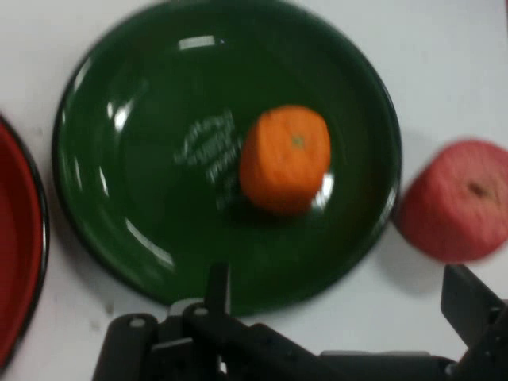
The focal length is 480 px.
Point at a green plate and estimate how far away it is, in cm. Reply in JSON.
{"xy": [135, 159], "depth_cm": 32.4}
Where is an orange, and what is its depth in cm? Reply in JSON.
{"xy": [285, 159], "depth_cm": 29.4}
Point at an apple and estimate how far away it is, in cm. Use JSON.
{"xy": [456, 202], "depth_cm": 28.6}
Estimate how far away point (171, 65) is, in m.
0.344
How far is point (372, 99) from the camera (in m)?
0.334
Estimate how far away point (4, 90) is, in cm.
33.6
